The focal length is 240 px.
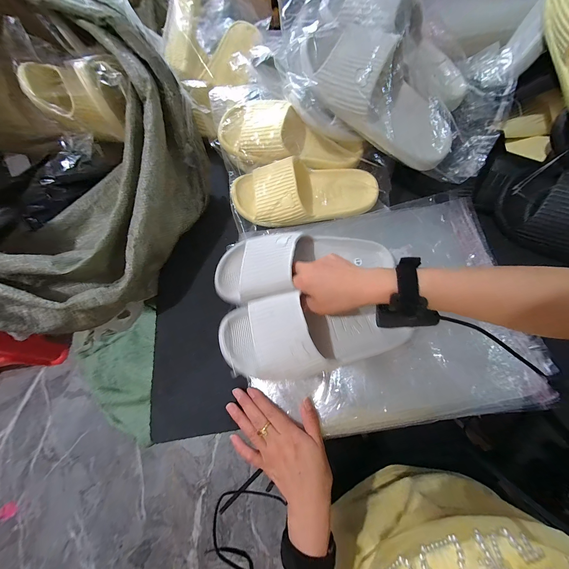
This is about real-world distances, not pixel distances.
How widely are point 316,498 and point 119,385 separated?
0.595m

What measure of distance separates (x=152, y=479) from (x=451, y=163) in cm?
138.9

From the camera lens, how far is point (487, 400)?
1.027 ft

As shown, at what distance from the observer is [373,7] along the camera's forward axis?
33.2 cm

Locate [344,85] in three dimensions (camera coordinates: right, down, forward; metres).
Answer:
(0.083, -0.275, 0.336)

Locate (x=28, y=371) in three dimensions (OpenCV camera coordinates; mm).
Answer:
(-1165, 397, 1102)

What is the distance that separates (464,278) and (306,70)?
1.175ft

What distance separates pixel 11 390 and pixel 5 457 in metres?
0.264

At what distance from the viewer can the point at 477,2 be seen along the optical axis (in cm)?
63.8

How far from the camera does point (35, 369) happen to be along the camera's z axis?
111.4cm

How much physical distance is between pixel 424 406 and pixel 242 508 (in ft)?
3.272

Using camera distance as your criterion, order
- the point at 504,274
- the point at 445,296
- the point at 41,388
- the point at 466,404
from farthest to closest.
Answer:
the point at 41,388
the point at 466,404
the point at 445,296
the point at 504,274

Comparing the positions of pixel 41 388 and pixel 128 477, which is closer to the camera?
pixel 128 477

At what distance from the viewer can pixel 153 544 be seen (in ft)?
2.890

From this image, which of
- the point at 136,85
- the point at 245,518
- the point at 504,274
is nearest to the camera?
the point at 504,274

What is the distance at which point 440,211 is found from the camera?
39.2 centimetres

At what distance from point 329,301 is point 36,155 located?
57.4 centimetres

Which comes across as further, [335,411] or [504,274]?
[335,411]

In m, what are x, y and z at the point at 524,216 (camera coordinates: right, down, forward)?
(0.385, -0.108, 0.388)

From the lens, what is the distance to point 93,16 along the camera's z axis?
33.2 cm

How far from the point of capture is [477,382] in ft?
1.032

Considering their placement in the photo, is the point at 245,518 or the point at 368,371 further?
the point at 245,518

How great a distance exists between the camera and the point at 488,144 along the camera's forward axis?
1.211ft
